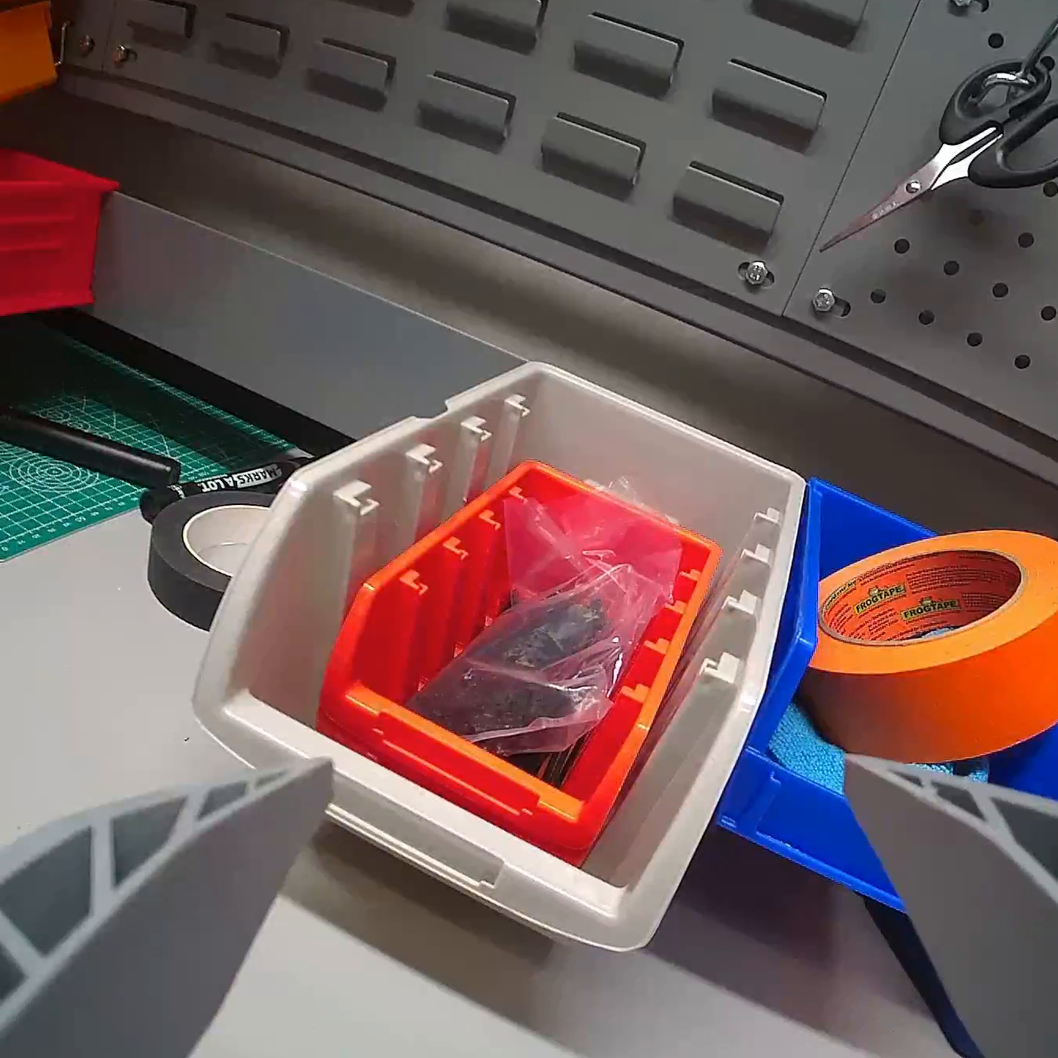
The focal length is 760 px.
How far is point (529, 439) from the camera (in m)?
0.390
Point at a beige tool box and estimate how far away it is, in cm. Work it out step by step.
Pixel: (470, 861)
Edges: (263, 521), (745, 738)
Size in pixels = √((745 − 263)² + (738 − 521)²) = 529 px
Physical size ≈ 14.9 cm
Depth = focal length × physical size ÷ size in pixels = 760 × 14.9 ÷ 529 = 21.4 cm
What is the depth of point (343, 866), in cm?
28.3
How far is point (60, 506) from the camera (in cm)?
40.4
